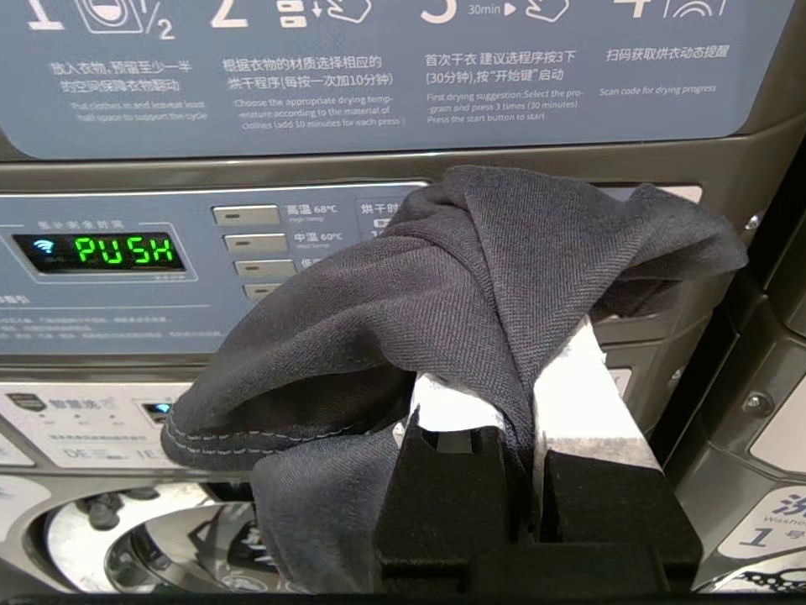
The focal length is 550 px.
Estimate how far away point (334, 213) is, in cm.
22.9
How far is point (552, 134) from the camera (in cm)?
21.2
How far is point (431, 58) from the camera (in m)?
0.186
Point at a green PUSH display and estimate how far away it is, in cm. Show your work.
Pixel: (122, 250)
Endpoints: (23, 253), (177, 251)
Apparent span = √((177 - 23)² + (253 - 251)²) = 154 px
Physical span ≈ 6.9 cm
Depth = focal length · physical span / apparent span = 550 · 6.9 / 154 = 24.6 cm
